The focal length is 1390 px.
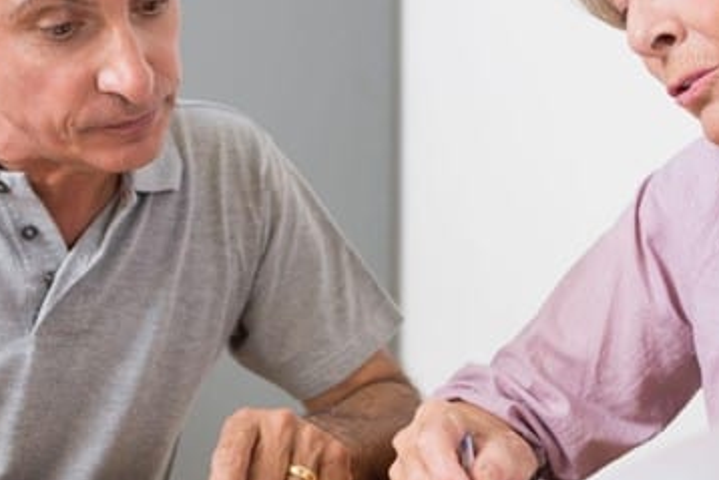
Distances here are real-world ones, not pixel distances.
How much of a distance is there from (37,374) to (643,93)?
1.07 metres

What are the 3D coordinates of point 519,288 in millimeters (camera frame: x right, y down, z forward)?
(278, 84, 2425)

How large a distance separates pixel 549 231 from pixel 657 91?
36 cm

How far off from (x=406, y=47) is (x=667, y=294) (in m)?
1.64

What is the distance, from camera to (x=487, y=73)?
2534mm

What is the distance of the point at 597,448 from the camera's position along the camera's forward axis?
1274 millimetres

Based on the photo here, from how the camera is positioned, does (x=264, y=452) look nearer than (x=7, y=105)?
Yes

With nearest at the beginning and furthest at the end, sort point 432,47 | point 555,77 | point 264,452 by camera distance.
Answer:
point 264,452 → point 555,77 → point 432,47

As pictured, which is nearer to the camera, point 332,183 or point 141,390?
point 141,390

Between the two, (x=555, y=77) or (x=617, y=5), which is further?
(x=555, y=77)

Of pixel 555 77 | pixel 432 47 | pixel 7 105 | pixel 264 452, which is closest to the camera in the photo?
pixel 264 452

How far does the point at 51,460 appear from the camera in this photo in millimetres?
1464

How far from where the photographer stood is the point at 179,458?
2555 mm

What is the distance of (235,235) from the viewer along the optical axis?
1.57 m

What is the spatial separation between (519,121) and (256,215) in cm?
94

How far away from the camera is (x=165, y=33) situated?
1446 millimetres

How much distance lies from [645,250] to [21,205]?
2.10ft

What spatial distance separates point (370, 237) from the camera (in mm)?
2779

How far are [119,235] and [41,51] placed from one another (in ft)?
0.71

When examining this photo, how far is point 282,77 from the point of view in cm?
273

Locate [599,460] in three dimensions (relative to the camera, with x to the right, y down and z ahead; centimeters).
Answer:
(22, 20, 128)

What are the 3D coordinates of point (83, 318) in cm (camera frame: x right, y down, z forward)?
(-29, 8, 146)

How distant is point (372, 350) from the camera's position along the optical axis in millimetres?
1607
